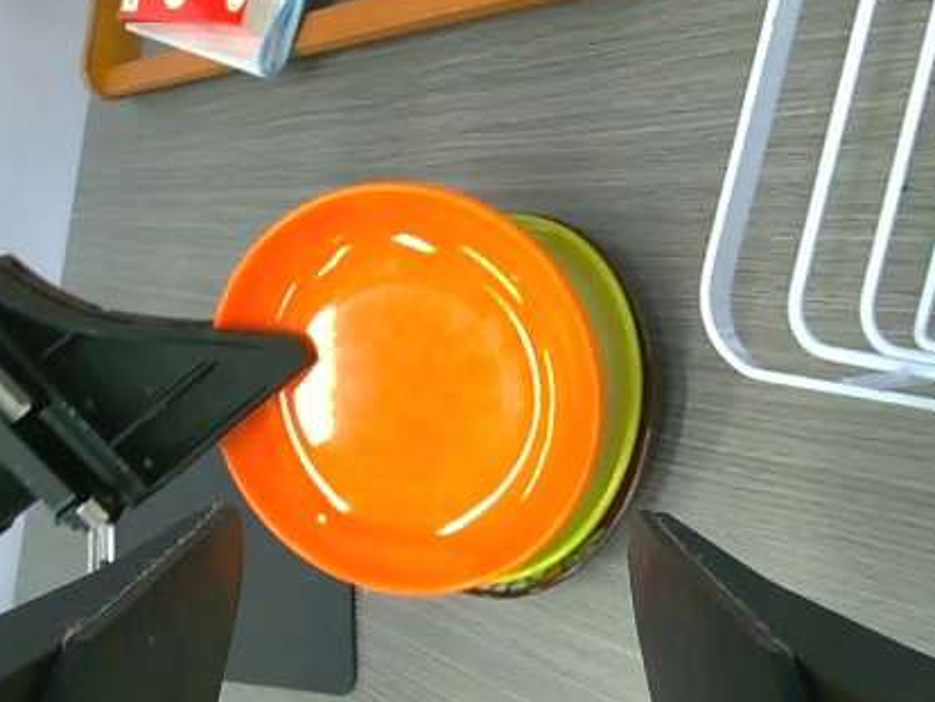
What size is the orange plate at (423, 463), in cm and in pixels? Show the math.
Real span: about 14.5 cm
Edges: (401, 182), (423, 595)
Span in pixels = sqrt((423 - 401)^2 + (595 - 182)^2) = 414 px
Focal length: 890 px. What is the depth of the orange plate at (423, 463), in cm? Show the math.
Depth = focal length * real span / span in pixels = 890 * 14.5 / 414 = 31.2 cm
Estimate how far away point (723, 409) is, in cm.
31.5
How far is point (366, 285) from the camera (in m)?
0.33
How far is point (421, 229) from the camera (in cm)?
30.9
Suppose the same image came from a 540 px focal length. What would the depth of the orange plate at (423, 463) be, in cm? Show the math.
Depth = focal length * real span / span in pixels = 540 * 14.5 / 414 = 18.9 cm
